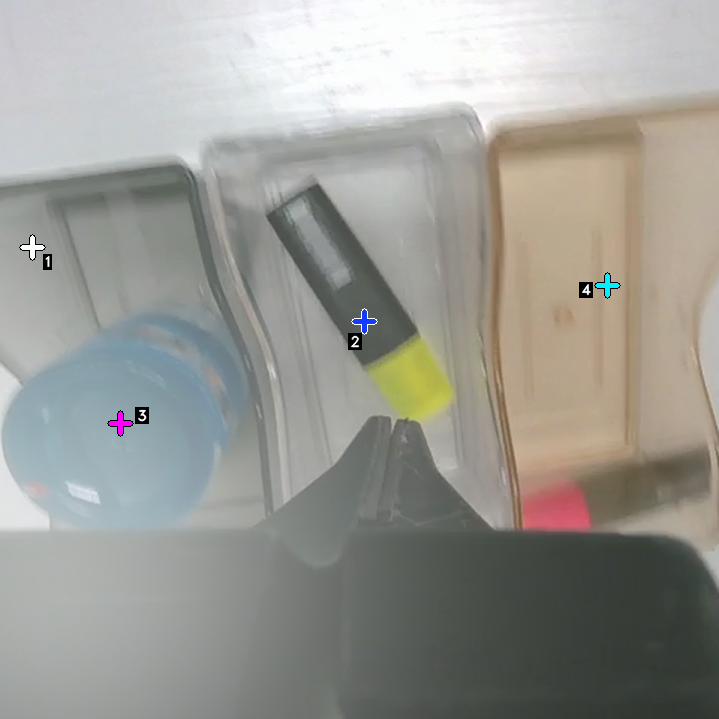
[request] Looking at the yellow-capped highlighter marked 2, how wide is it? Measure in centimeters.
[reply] It measures about 2.6 centimetres.
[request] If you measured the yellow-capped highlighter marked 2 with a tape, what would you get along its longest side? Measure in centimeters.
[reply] It's about 10.4 centimetres long.
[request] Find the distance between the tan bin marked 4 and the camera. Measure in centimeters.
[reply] Roughly 25.4 centimetres.
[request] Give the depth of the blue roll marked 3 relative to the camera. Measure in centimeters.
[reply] 18.2 centimetres from the camera.
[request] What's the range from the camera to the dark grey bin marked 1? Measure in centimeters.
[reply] Around 22.8 centimetres.
